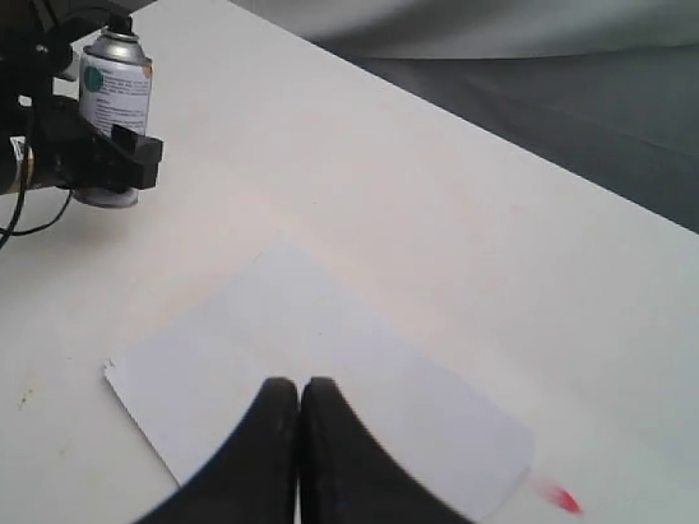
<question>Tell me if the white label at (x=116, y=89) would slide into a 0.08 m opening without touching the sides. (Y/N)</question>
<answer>Y</answer>
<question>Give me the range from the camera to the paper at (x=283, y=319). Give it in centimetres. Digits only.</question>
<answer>59.0</answer>
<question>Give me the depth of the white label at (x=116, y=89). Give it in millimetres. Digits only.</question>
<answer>542</answer>
